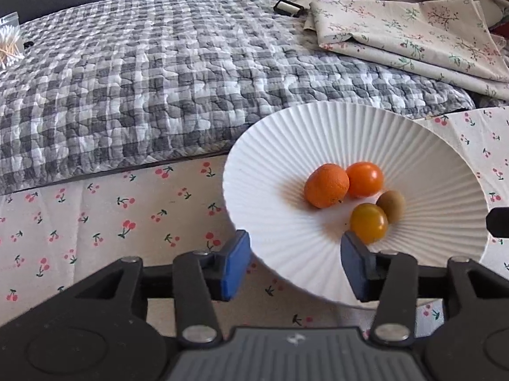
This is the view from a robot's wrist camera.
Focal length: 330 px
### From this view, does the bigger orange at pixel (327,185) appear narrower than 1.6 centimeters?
No.

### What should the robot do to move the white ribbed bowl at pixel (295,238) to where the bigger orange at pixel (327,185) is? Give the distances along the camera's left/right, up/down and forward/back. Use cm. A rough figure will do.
2 centimeters to the right; 4 centimeters up; 2 centimeters forward.

